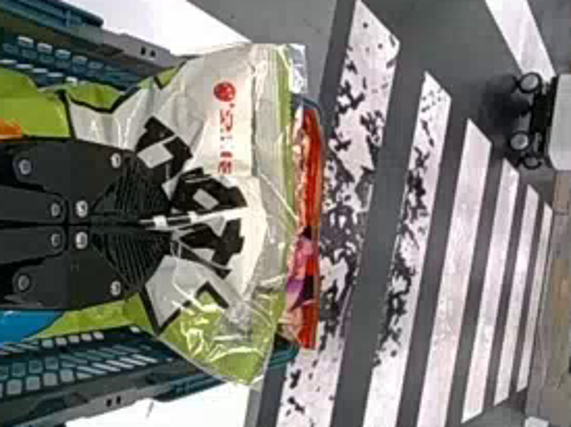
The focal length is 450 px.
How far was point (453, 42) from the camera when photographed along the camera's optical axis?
2.727 metres

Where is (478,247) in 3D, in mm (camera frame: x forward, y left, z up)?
(3423, -1509, -268)

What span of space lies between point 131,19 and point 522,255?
4.863 m

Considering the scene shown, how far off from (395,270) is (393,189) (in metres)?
0.447

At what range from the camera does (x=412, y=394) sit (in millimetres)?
2738

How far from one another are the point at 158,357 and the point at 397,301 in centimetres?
232.9

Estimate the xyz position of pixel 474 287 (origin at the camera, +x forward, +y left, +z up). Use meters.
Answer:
(3.455, -1.493, -0.583)

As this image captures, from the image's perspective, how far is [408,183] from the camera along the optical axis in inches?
95.71

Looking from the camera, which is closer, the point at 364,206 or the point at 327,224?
the point at 327,224

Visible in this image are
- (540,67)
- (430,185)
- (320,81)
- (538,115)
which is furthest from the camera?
(540,67)

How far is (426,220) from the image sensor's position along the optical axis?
8.728ft

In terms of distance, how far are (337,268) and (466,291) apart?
1.750 m

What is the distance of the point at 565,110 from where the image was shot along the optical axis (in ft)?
11.455

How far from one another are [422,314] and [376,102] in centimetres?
138.3

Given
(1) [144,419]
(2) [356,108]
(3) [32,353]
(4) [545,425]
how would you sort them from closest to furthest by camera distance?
(3) [32,353] < (1) [144,419] < (2) [356,108] < (4) [545,425]

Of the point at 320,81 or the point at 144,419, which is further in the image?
the point at 320,81

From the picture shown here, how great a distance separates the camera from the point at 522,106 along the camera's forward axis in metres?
3.963

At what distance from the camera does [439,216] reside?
2.796 m

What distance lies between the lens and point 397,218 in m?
2.387

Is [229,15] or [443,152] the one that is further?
[443,152]

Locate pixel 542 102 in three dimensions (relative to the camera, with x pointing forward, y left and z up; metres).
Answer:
(3.696, -2.183, 0.944)

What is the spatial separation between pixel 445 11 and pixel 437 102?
21.04 inches

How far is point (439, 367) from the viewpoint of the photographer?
3035 mm
